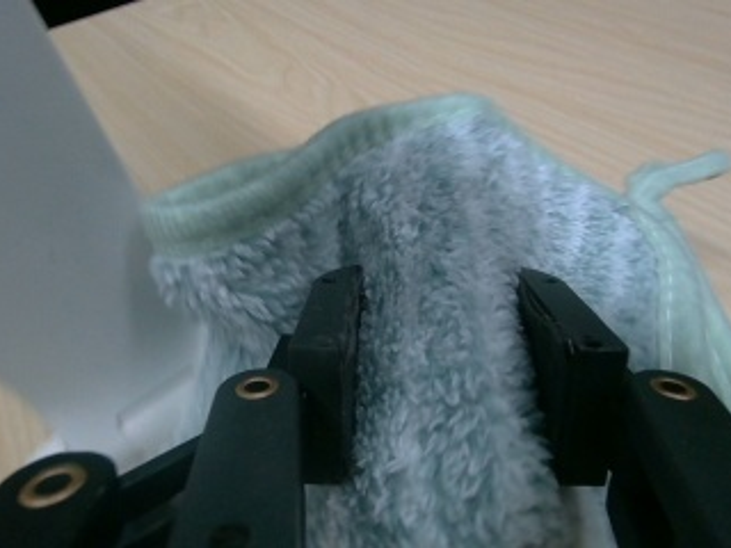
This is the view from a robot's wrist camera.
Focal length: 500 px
<question>From the camera's point of view, which is nearer: the pale green fluffy cloth @ x=478, y=284 or the spot at pixel x=188, y=117?</question>
<answer>The closer one is the pale green fluffy cloth @ x=478, y=284.</answer>
<question>Estimate the real-world distance between the spot at pixel x=378, y=92 and the pale green fluffy cloth @ x=478, y=284.</question>
<answer>That's roughly 8.3 inches.</answer>
<question>What's the camera depth reading for the spot at pixel x=707, y=222?</question>
<answer>Maybe 7.4 inches.</answer>
<question>delta depth the spot at pixel x=378, y=92 vs the spot at pixel x=455, y=263?</question>
<answer>Looks like 7.1 inches.</answer>
<question>Tell me the distance from the viewpoint to the spot at pixel x=492, y=83.</question>
<answer>The spot at pixel x=492, y=83 sits about 10.6 inches away.</answer>
